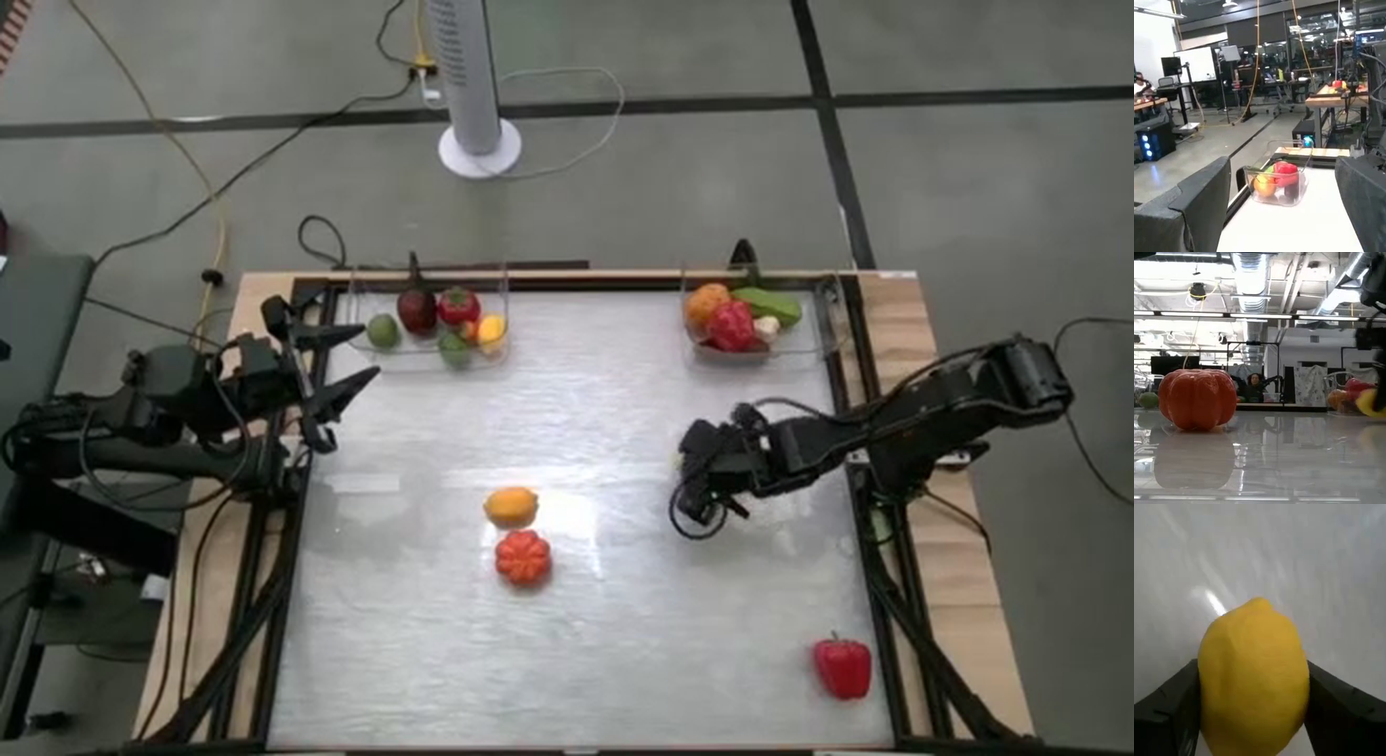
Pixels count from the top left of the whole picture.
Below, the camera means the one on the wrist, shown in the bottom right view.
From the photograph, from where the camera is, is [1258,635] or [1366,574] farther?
[1366,574]

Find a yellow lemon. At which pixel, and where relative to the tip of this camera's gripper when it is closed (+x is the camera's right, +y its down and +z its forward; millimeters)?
(1253,672), offset (3, -5, -33)

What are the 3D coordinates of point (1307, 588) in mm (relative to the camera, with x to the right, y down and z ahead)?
(30, -26, 151)

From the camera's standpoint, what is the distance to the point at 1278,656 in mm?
80

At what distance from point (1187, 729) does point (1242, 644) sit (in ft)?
0.114

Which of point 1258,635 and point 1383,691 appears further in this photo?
point 1383,691

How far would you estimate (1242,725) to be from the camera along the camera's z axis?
76mm

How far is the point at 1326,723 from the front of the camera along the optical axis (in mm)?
81

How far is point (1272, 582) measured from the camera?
145 millimetres

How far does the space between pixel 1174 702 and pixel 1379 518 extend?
0.182m

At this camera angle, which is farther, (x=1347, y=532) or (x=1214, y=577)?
(x=1347, y=532)

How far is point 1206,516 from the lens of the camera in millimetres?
140

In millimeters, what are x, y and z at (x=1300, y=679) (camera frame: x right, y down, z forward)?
(14, 17, 83)

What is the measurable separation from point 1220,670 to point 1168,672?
0.057 metres

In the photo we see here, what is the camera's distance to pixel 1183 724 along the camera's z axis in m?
0.070

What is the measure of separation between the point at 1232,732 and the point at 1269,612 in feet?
0.151

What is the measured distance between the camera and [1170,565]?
13.1cm

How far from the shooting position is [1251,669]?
0.076m
